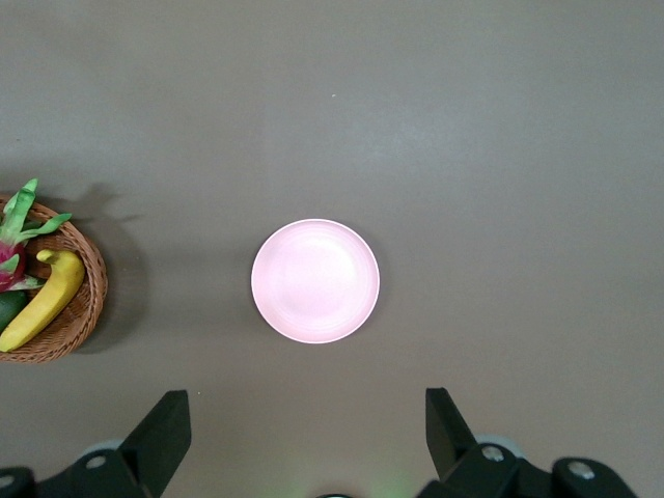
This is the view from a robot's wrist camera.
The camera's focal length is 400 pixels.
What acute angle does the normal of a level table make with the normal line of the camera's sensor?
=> 9 degrees
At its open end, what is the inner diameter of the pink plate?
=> 7.1 inches
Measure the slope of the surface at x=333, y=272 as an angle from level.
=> 1 degree
